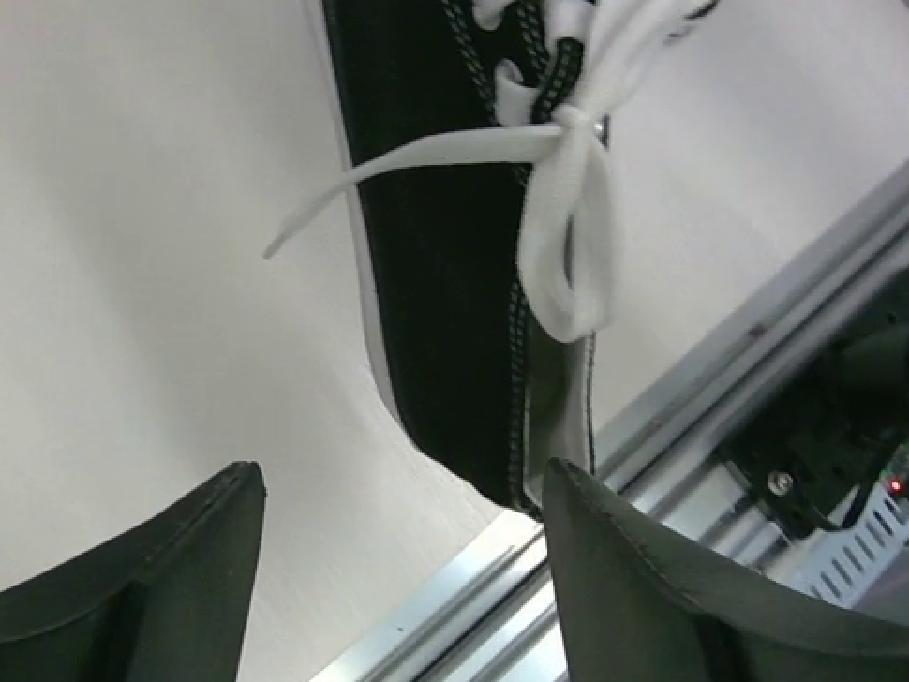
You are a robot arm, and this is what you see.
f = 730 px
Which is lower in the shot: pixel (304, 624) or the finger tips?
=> Pixel (304, 624)
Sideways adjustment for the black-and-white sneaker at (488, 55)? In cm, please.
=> Right 2.0 cm
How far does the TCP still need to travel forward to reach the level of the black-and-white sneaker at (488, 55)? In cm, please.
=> 8.6 cm
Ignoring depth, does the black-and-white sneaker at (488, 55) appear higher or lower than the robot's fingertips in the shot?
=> Higher
